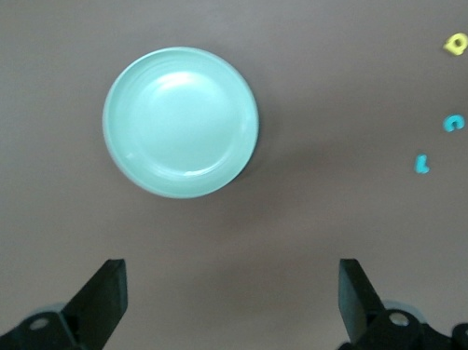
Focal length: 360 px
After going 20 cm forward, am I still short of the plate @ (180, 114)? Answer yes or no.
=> yes
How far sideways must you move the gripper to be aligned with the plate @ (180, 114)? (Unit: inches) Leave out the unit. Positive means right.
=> -3.6
